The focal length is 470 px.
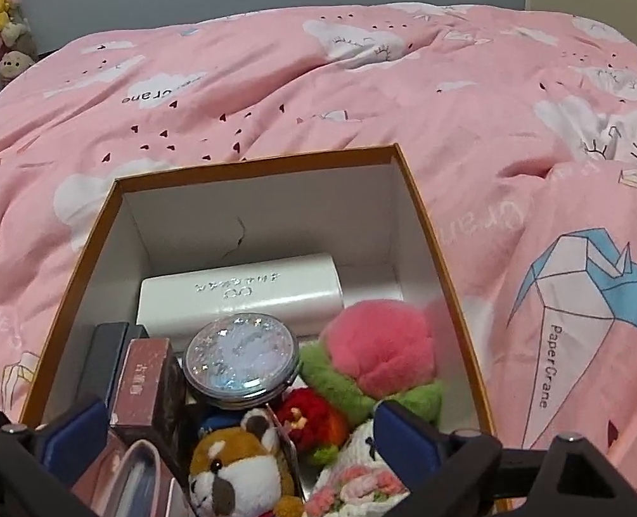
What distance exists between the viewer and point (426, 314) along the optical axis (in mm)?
291

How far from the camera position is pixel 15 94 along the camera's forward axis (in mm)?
866

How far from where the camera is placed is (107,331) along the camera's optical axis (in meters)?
0.28

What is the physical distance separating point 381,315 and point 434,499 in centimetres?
22.3

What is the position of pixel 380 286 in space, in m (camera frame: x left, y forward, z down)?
(-0.052, 0.394, 0.022)

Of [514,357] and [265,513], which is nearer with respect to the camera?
[265,513]

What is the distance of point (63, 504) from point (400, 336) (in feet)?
0.77

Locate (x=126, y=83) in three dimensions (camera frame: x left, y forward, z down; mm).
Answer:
(333, 765, -322)

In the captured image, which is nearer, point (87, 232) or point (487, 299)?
point (487, 299)

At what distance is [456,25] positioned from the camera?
3.520ft

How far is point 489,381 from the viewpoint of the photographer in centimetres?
28.1

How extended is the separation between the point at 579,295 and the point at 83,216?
44.1cm

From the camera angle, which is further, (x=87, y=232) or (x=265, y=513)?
(x=87, y=232)

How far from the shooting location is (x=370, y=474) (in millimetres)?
208

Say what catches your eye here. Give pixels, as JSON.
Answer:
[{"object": "box", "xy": [409, 221]}]

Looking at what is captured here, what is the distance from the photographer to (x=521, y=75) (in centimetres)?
80.1

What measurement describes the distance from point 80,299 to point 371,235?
0.767ft

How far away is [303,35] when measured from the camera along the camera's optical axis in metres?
0.79
